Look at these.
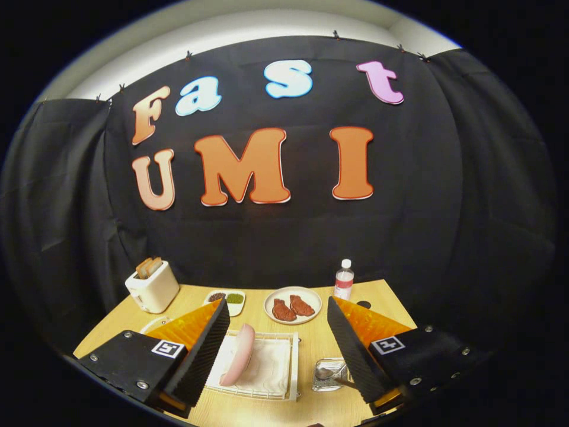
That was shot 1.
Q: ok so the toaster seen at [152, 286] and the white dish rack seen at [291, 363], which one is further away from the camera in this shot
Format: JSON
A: {"result": "toaster"}
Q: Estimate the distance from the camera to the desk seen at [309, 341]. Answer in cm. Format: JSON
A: {"result_cm": 40.9}
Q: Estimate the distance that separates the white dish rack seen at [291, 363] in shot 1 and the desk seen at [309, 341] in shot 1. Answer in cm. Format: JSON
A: {"result_cm": 10.5}
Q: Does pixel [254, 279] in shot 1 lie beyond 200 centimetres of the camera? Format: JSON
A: {"result": false}
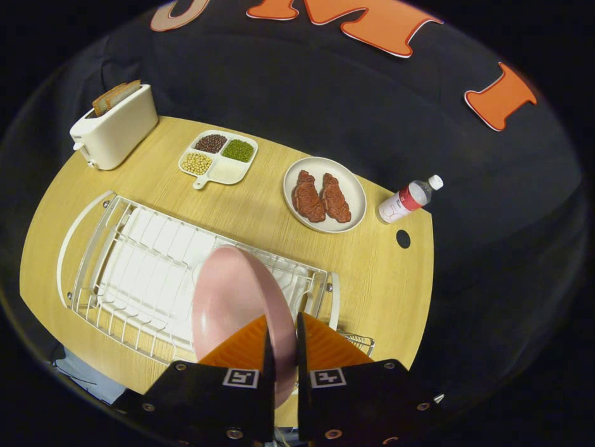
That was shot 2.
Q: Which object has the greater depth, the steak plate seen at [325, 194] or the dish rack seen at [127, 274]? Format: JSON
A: {"result": "steak plate"}
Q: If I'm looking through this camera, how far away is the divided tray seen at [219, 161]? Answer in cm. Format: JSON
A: {"result_cm": 39.4}
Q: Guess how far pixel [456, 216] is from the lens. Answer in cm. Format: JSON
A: {"result_cm": 56.9}
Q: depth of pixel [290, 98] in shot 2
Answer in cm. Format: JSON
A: {"result_cm": 40.2}
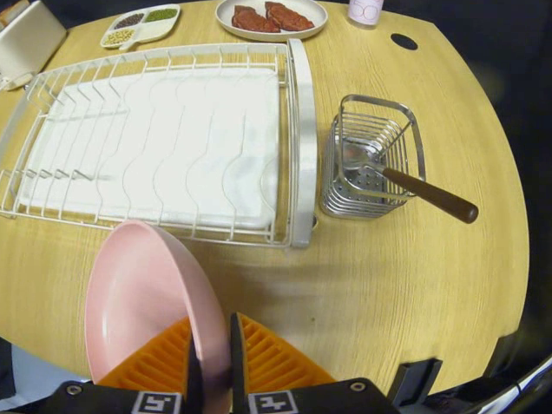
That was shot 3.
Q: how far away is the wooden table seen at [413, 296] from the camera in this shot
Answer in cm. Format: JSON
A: {"result_cm": 25.2}
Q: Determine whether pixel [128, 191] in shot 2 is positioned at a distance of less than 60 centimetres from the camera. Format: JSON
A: {"result": true}
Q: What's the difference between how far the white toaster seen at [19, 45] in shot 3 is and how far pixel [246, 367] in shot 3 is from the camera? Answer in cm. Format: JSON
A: {"result_cm": 18.1}
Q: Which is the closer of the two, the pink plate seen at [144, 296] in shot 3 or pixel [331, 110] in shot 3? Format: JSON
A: {"result": "pink plate seen at [144, 296] in shot 3"}
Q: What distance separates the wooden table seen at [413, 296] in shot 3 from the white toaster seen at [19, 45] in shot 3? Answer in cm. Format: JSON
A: {"result_cm": 74.8}
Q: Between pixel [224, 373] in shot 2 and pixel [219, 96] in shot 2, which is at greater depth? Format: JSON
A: {"result": "pixel [219, 96] in shot 2"}
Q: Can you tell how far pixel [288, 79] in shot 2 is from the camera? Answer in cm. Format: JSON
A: {"result_cm": 35.4}
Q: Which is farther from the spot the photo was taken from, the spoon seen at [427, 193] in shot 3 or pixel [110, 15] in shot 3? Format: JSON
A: {"result": "pixel [110, 15] in shot 3"}
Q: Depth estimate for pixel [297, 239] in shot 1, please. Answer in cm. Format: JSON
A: {"result_cm": 70.2}
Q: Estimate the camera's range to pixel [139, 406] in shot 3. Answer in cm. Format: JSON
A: {"result_cm": 5.5}
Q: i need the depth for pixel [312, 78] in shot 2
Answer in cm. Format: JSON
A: {"result_cm": 33.8}
